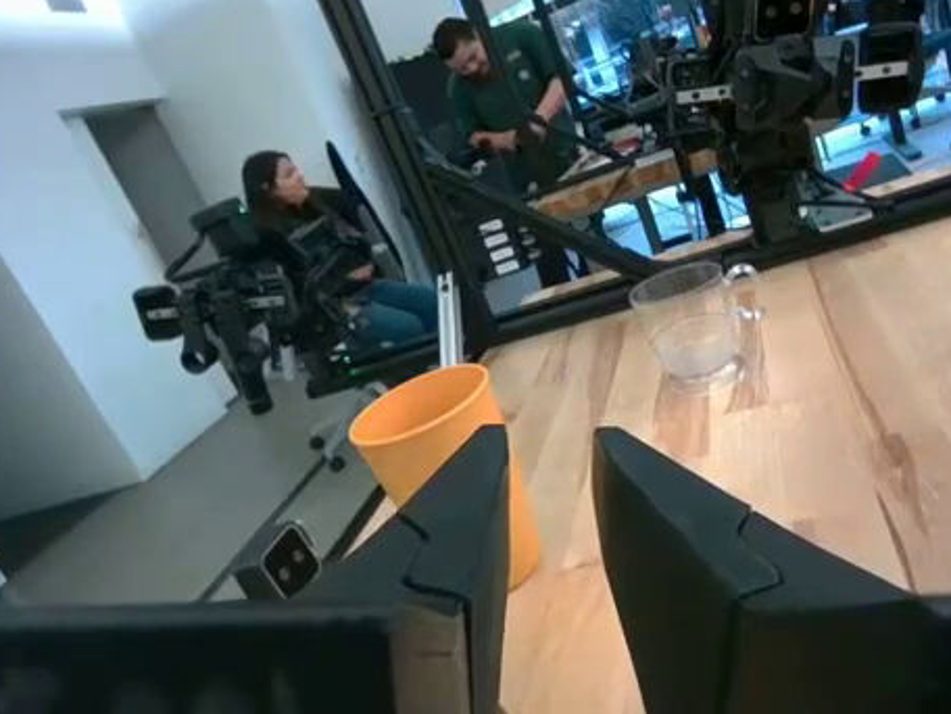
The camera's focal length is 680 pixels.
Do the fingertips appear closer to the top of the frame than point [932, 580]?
yes
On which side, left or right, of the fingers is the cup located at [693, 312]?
right
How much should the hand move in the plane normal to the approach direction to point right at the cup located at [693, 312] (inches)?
5.4 inches right; 4.2 inches down
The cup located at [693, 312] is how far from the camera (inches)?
20.8 inches
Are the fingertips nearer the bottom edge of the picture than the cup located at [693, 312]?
yes
